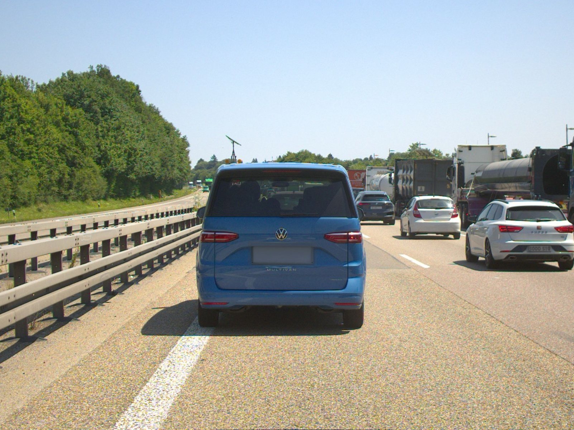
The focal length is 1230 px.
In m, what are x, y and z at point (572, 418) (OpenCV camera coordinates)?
(1.97, 1.40, 8.49)

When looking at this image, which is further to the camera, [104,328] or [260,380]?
[104,328]

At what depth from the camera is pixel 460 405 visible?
9012 millimetres

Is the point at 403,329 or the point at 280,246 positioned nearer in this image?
the point at 280,246

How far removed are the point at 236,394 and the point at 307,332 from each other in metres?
4.25

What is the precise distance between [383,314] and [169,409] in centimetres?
717

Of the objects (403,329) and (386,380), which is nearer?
(386,380)

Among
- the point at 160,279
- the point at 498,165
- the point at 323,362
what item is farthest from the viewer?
the point at 498,165

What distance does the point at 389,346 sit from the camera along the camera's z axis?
1240 cm

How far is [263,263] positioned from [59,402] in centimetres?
427

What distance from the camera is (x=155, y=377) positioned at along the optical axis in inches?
401

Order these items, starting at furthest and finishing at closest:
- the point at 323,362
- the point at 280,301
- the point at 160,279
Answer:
the point at 160,279, the point at 280,301, the point at 323,362

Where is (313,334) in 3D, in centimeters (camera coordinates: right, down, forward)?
(29, 130, 1348)

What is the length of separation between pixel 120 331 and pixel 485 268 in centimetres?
1304

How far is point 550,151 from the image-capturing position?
40.3 m

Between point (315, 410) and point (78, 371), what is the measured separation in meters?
2.77

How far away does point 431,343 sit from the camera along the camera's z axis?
1276 cm

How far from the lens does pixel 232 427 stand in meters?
8.13

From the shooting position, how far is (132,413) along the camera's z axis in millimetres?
8620

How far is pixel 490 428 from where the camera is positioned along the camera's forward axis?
816 cm

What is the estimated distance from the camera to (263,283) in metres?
13.0

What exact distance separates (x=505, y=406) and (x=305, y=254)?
4379mm

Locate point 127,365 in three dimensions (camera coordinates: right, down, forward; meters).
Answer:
(-1.43, 1.35, 11.07)
